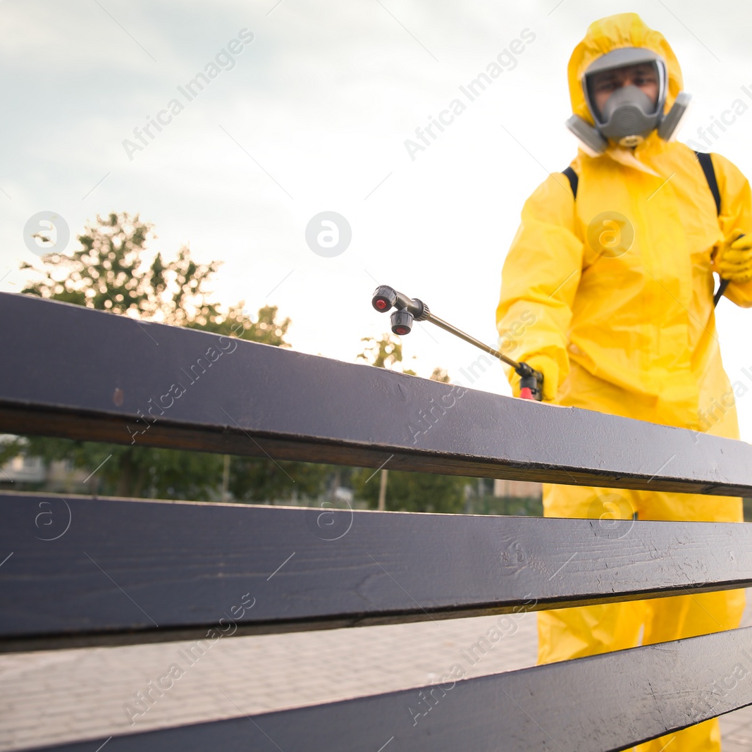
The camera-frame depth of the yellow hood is 216.2 cm.
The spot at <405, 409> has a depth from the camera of 106.6 cm.
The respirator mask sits 205.0 cm from the camera.
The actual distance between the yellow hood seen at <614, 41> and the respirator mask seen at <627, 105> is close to 22.3 cm.
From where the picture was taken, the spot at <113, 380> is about 91.1 cm away.
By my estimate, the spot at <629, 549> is 122.3 cm from the camera.
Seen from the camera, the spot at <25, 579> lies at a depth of 85.1 cm.
